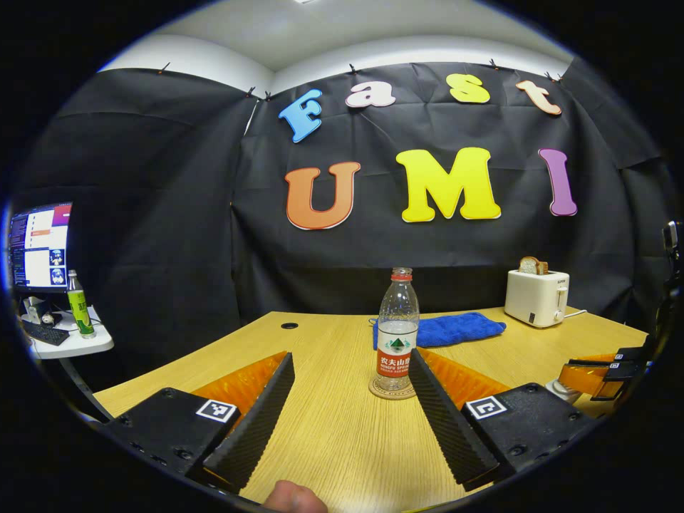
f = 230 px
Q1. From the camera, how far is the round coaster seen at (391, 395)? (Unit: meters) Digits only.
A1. 0.259

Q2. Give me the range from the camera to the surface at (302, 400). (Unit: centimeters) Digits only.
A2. 26.0

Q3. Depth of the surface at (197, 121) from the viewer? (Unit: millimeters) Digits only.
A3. 706

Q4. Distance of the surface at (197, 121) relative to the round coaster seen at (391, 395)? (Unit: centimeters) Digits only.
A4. 126.6

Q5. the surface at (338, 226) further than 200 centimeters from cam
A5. no

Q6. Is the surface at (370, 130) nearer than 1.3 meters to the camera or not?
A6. yes

